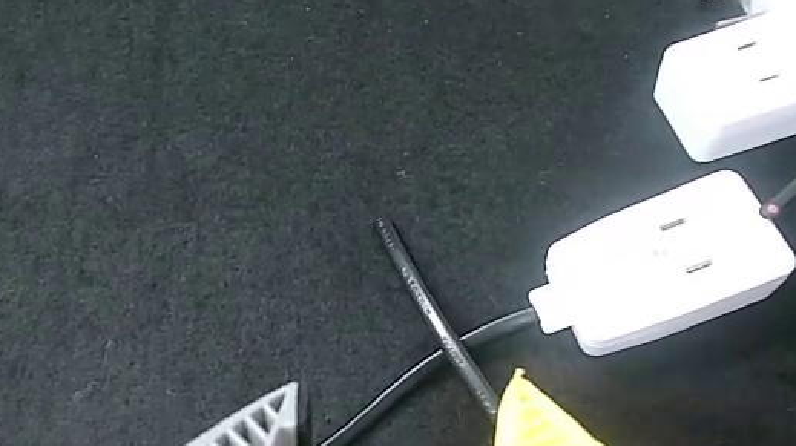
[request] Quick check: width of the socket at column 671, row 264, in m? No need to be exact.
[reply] The width across the socket at column 671, row 264 works out to 0.03 meters.
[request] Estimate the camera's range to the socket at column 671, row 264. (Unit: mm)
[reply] The estimated depth of the socket at column 671, row 264 from the camera is 162 millimeters.
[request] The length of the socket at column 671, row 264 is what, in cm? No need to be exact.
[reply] Physically, the socket at column 671, row 264 is about 6 centimeters in length.
